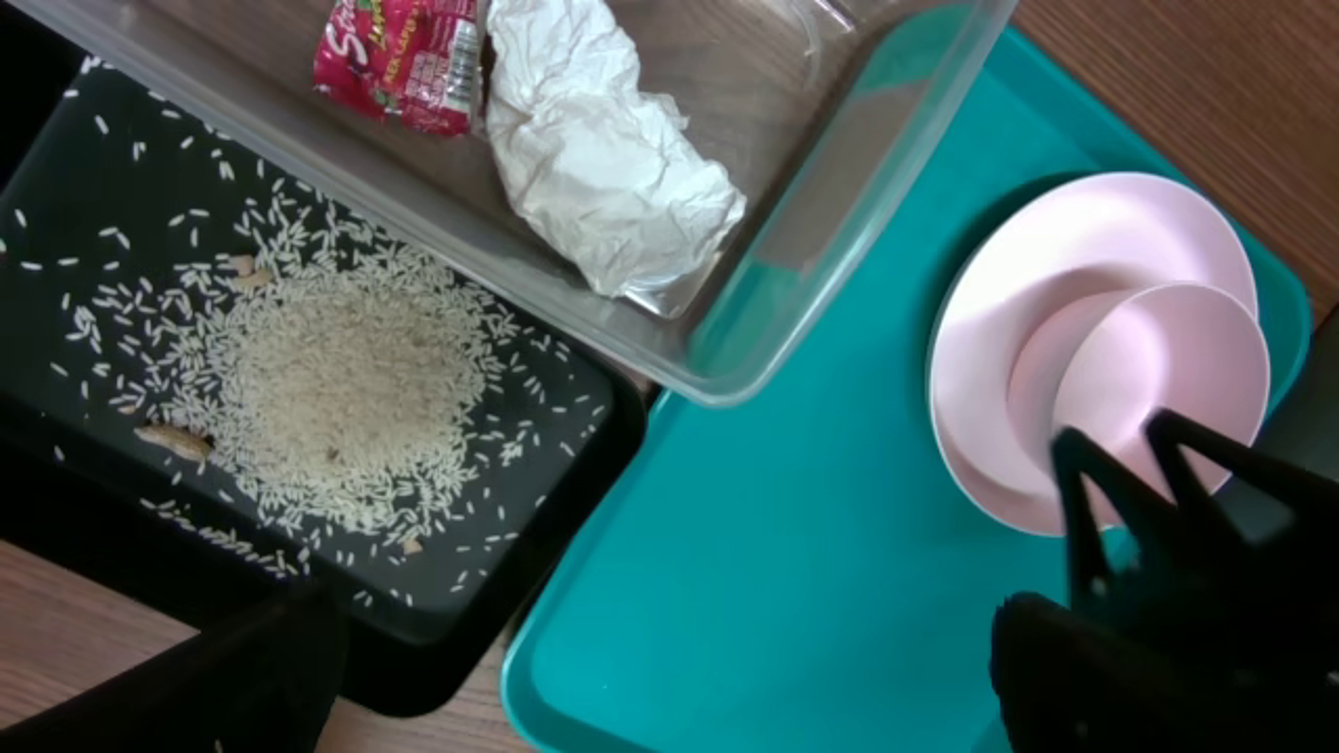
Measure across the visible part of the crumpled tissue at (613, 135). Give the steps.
Actual size ~ 7.3 cm
Edge pixels: (514, 207), (668, 96)
Apparent size = sqrt((668 - 514)**2 + (207 - 96)**2) = 190 px
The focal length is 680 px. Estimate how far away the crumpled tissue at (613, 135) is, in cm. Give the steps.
Depth = focal length * actual size / apparent size = 680 * 7.3 / 190 = 26.1 cm
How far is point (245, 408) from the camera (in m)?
0.292
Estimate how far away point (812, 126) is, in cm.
30.7
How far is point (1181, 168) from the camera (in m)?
0.349
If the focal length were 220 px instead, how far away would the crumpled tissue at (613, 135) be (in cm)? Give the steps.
Depth = focal length * actual size / apparent size = 220 * 7.3 / 190 = 8.5 cm
